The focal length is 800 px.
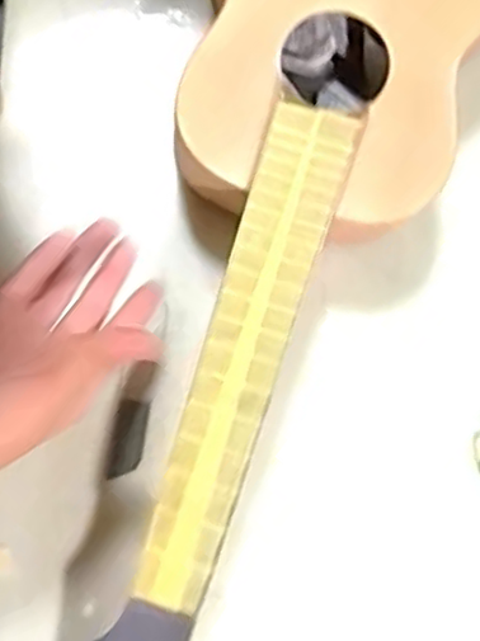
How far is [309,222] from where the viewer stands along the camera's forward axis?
0.42 metres

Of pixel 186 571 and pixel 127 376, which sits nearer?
pixel 186 571

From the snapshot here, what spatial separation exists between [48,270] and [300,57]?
0.19 m

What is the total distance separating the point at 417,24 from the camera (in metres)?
0.43

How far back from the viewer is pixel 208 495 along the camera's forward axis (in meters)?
0.40

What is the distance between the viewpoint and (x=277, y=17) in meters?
0.43

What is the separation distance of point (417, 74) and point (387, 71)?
16mm

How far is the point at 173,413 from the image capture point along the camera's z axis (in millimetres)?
473

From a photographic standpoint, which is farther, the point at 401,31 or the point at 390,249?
the point at 390,249

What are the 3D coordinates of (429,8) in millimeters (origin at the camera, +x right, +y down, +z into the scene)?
(103, -171, 434)

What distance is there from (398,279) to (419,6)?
0.526 feet

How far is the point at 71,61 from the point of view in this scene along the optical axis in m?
0.52

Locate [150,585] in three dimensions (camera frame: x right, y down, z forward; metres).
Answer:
(-0.045, 0.127, 0.398)

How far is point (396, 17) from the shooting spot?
0.43 metres

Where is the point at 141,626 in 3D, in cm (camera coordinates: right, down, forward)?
(-5.1, 15.1, 40.9)

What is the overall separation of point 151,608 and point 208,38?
11.89 inches

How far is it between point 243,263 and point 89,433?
5.44 inches

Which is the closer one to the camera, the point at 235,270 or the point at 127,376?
the point at 235,270

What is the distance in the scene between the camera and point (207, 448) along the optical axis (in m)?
0.41

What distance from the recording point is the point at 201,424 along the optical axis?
40.6 centimetres

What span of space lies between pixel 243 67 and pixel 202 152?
0.179 feet
